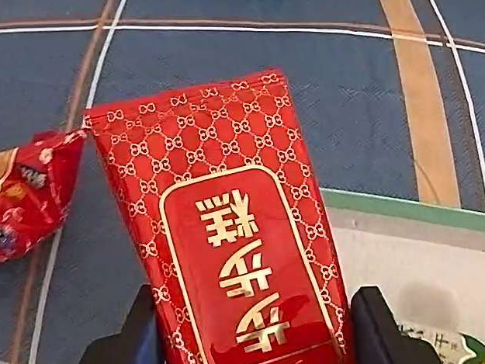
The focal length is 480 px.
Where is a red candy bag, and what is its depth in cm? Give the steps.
Pixel: (208, 170)
Endpoints: (156, 305), (336, 258)
Apparent size = √((336 − 156)² + (305 − 258)²) = 186 px
Actual size ≈ 4.5 cm
Distance = focal length × actual size / apparent size = 480 × 4.5 / 186 = 11.6 cm
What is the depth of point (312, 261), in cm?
11.5
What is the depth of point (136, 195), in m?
0.12
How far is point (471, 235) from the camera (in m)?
0.23
